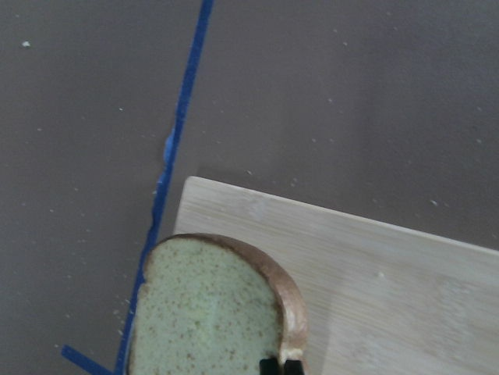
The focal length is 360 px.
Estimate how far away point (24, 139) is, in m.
0.331
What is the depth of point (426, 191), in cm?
19.7
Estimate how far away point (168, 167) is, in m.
0.265
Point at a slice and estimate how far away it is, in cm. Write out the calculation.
Pixel: (207, 320)
Endpoints: (137, 303), (305, 303)
Size in pixels = 305 − 137 = 168 px
Actual size ≈ 8.5 cm
Distance = focal length × actual size / size in pixels = 360 × 8.5 / 168 = 18.2 cm
